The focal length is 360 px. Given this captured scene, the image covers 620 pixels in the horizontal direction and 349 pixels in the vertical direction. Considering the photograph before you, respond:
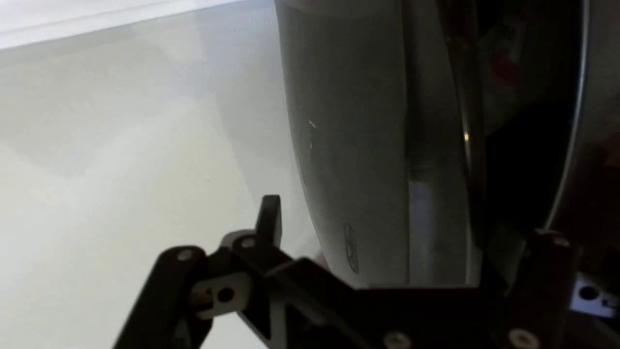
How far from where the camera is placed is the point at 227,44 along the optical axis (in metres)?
0.407

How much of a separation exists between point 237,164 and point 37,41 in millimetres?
233

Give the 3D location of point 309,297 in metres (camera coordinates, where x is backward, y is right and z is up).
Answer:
(-0.083, -0.001, -0.029)

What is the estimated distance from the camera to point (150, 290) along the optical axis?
9.2cm

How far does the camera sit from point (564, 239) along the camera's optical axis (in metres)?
0.116

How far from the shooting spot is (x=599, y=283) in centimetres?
11.1

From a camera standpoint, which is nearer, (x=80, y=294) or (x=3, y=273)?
(x=3, y=273)

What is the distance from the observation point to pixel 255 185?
19.32 inches

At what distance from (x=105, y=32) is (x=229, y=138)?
169 millimetres

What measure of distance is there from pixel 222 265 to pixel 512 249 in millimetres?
104

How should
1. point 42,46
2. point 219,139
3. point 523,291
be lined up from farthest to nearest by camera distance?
1. point 219,139
2. point 42,46
3. point 523,291

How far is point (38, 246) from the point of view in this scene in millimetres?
356

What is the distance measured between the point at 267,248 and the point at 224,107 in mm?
347

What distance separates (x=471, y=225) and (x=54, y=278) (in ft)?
1.356

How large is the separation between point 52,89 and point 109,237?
0.162 metres

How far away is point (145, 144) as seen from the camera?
38.6 cm

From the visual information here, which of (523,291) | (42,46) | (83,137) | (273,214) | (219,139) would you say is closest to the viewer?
(523,291)

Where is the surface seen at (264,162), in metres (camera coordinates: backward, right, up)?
(-0.488, -0.066, 0.018)

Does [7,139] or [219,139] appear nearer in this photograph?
[7,139]

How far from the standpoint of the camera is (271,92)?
46.3 cm

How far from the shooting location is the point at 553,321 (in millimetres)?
74

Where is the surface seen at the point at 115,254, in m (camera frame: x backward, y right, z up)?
(-0.400, -0.221, -0.089)

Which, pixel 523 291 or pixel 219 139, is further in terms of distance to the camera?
pixel 219 139
